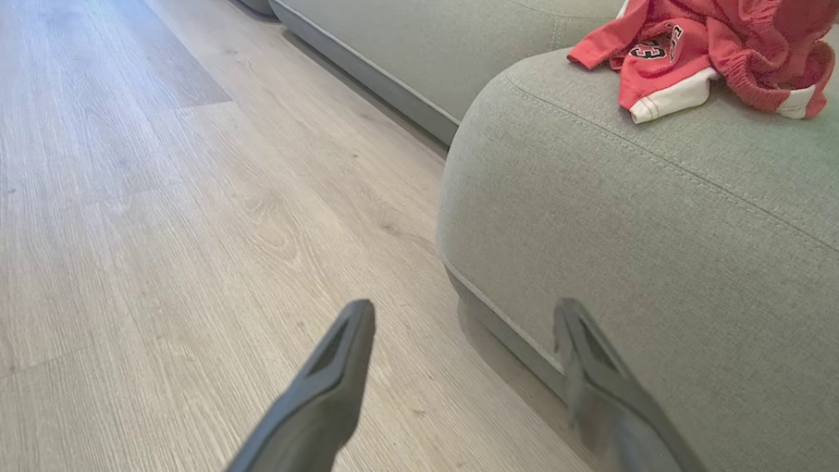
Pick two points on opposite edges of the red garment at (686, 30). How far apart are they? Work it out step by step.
Actual span ~ 17.6 cm
Edges: (597, 30), (828, 30)
Span in pixels = 828 - 597 = 231 px
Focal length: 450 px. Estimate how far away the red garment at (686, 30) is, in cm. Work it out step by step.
Depth = focal length * actual span / span in pixels = 450 * 17.6 / 231 = 34.3 cm
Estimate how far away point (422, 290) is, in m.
0.664
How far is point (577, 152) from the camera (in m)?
0.368
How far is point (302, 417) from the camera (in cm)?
7.3
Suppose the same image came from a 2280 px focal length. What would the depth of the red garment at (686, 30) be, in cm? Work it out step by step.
Depth = focal length * actual span / span in pixels = 2280 * 17.6 / 231 = 173.7 cm
